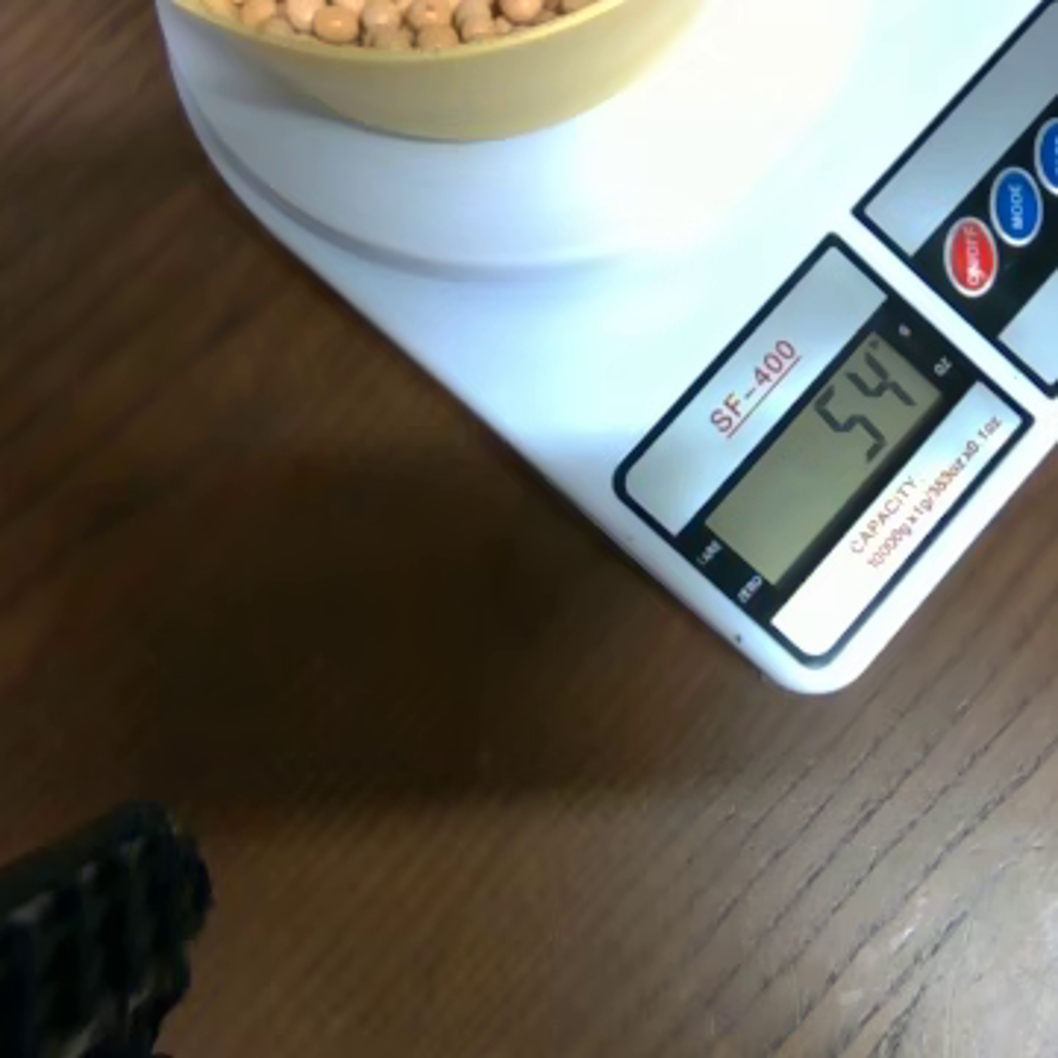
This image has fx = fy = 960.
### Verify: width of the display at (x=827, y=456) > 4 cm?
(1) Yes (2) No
(2)

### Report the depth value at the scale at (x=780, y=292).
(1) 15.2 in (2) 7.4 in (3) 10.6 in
(2)

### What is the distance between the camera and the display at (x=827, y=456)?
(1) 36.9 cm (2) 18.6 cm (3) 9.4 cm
(2)

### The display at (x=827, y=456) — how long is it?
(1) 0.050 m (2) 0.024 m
(1)

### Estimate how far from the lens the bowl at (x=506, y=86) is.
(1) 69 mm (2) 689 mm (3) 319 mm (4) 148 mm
(4)

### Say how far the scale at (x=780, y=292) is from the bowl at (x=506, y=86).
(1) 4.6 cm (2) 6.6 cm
(2)

